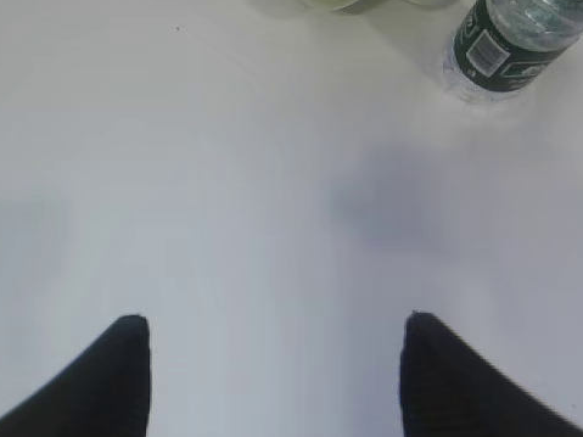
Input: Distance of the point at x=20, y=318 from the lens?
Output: 36.5 centimetres
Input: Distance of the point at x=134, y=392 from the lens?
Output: 10.6 centimetres
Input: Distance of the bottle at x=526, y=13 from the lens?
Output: 32.1 centimetres
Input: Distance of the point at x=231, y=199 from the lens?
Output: 39.3 centimetres
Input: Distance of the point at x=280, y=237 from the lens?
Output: 38.9 centimetres
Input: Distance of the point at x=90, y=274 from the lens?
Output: 37.5 centimetres
